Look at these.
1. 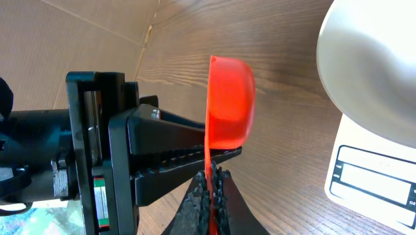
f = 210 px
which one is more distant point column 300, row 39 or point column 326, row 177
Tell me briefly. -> Looks like point column 300, row 39.
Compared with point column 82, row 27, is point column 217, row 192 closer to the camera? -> yes
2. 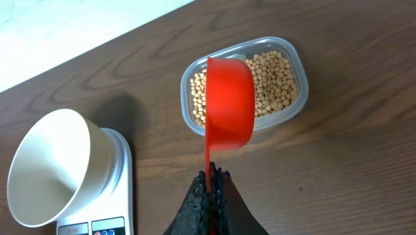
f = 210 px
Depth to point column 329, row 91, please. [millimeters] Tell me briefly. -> 296 mm, roughly.
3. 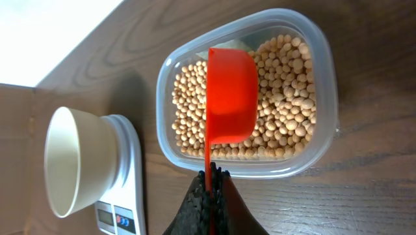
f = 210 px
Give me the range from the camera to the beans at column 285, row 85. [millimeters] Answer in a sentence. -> I'd say 154 mm.
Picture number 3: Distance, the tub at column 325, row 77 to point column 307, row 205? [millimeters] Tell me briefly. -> roughly 124 mm
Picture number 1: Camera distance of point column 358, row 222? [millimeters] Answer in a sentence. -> Point column 358, row 222 sits about 214 mm away.
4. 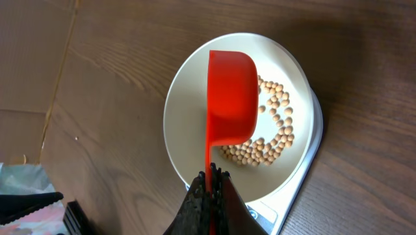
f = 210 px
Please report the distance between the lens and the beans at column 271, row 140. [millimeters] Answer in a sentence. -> I'd estimate 236 mm.
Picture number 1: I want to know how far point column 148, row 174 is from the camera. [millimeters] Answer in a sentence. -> I'd say 118 mm.
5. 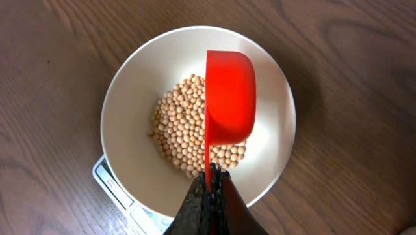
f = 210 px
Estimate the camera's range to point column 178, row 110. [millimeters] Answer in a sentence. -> It's 235 mm away.
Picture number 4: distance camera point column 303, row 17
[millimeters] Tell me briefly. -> 269 mm, roughly.
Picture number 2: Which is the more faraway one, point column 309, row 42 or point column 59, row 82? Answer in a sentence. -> I think point column 59, row 82.
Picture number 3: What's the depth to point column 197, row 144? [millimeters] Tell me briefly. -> Around 205 mm.
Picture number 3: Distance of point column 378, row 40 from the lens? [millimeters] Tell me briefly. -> Maybe 163 mm.
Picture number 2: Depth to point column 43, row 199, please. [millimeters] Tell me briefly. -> Looks like 334 mm.
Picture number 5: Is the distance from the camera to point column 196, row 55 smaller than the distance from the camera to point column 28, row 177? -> yes
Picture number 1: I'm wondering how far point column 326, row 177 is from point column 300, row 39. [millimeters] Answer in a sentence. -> It comes to 196 mm.
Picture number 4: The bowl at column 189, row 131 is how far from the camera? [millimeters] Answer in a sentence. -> It's about 273 mm away.
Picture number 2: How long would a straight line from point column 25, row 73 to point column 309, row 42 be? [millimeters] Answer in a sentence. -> It's about 698 mm.
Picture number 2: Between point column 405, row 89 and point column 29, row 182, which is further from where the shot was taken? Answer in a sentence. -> I think point column 29, row 182.
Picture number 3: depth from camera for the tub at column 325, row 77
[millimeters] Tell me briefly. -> Roughly 124 mm.
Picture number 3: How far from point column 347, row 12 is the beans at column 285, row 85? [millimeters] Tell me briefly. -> Around 93 mm, point to point.
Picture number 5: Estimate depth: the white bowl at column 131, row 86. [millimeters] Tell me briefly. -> About 208 mm.
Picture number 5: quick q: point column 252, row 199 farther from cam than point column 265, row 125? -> no
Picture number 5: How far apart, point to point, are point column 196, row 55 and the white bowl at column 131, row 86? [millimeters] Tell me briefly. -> Around 73 mm, point to point.
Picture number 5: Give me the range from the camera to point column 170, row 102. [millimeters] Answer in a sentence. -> Its depth is about 239 mm.
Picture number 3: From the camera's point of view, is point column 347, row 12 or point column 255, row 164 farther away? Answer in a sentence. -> Point column 347, row 12 sits farther back.
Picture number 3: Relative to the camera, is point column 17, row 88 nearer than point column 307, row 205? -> no
